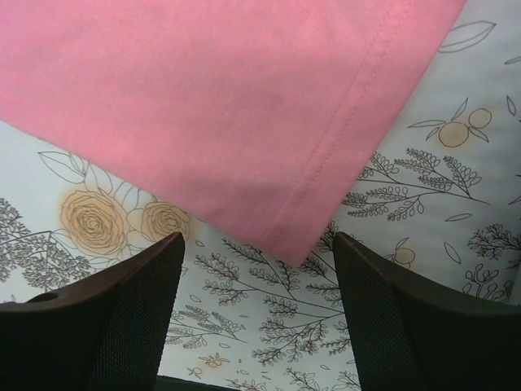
the pink cloth located at <245, 110> distance (gripper tips) ... 59 mm
